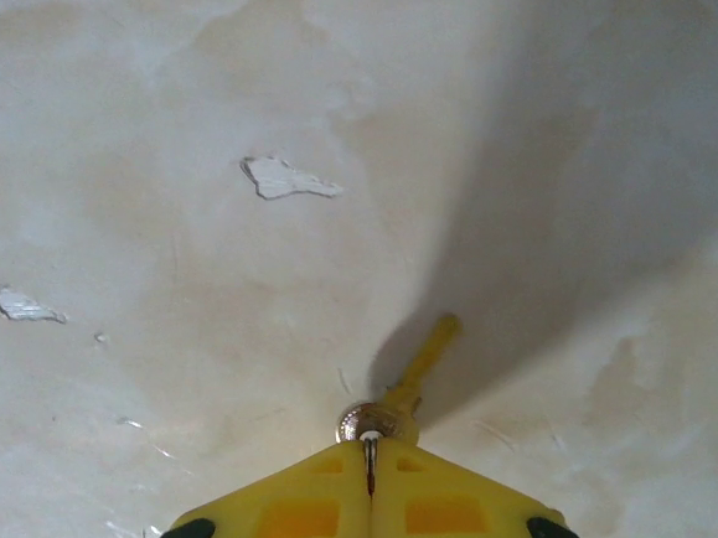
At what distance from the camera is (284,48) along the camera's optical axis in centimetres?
8.2

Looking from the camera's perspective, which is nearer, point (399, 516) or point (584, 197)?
point (399, 516)

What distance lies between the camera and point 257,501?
6.8 centimetres

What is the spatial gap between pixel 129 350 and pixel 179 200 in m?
0.030

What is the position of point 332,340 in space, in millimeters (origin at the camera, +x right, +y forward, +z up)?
(-5, 92, -13)

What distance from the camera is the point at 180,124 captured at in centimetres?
8.3

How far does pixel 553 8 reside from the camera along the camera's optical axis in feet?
0.271

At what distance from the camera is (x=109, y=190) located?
8.5cm

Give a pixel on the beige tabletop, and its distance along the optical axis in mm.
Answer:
(153,166), 84 mm

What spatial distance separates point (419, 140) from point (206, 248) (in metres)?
0.042

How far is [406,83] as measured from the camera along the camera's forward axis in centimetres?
8.4

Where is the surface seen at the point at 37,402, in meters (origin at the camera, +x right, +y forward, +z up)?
(-0.061, 0.091, -0.025)

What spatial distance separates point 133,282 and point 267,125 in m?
0.037

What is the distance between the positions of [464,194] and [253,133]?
38 millimetres

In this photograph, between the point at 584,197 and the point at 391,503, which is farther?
the point at 584,197

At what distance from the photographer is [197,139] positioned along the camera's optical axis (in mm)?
84

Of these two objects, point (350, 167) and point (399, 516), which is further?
point (350, 167)

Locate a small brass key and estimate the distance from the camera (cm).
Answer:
(416, 365), 9.3 cm

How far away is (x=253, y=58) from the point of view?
0.082 m
